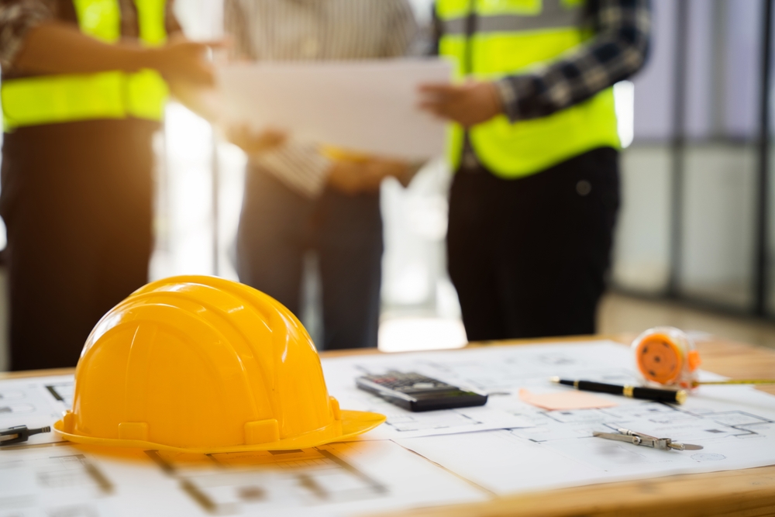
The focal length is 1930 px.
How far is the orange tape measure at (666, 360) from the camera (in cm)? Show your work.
Edges: (634, 357), (700, 357)
Real size ≈ 7.1 cm
Apparent size = 700 - 634 = 66 px
Distance = focal length * real size / apparent size = 1930 * 7.1 / 66 = 207.6 cm
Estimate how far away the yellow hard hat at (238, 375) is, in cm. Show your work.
Edges: (55, 423), (384, 421)
Real size ≈ 31.3 cm
Apparent size = sqrt((384 - 55)^2 + (423 - 421)^2) = 329 px
Distance = focal length * real size / apparent size = 1930 * 31.3 / 329 = 183.6 cm
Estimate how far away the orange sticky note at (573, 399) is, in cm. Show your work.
Edges: (520, 399), (613, 402)
Real size ≈ 9.6 cm
Apparent size = sqrt((613 - 520)^2 + (402 - 399)^2) = 93 px
Distance = focal length * real size / apparent size = 1930 * 9.6 / 93 = 199.2 cm
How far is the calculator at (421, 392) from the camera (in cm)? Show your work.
Edges: (356, 380), (486, 400)
Real size ≈ 13.6 cm
Apparent size = sqrt((486 - 356)^2 + (400 - 380)^2) = 132 px
Distance = focal length * real size / apparent size = 1930 * 13.6 / 132 = 198.8 cm
